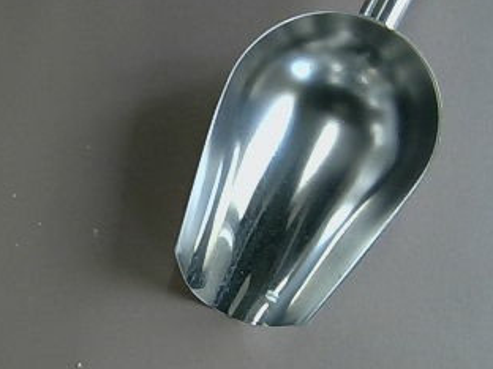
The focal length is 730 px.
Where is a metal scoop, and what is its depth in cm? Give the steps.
Pixel: (323, 133)
Endpoints: (262, 36), (439, 124)
Apparent span = √((439 − 262)² + (124 − 36)²) = 198 px
True span ≈ 8.6 cm
Depth = focal length × true span / apparent span = 730 × 8.6 / 198 = 31.7 cm
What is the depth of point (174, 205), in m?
0.35
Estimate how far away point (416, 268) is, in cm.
35.1
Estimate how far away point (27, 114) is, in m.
0.36
